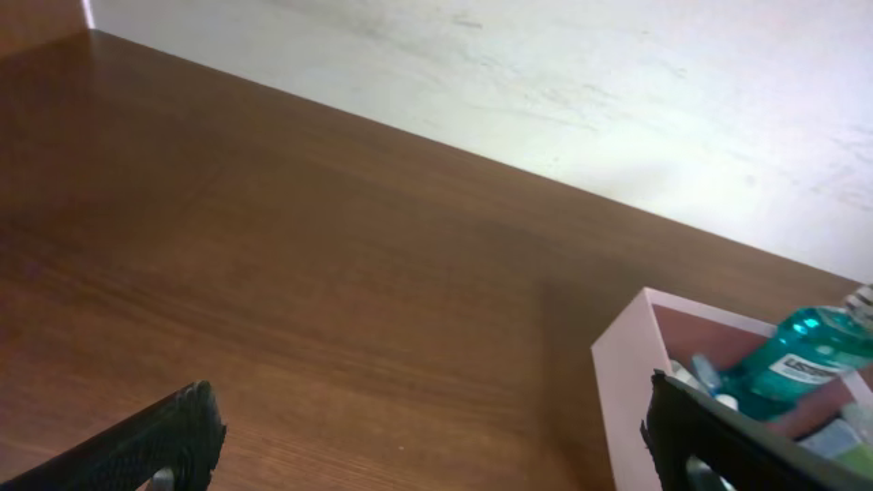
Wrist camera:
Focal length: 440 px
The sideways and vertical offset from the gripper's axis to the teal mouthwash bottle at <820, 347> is 31 centimetres to the right and 16 centimetres down.
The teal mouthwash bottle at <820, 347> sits 41 centimetres from the gripper's fingertips.
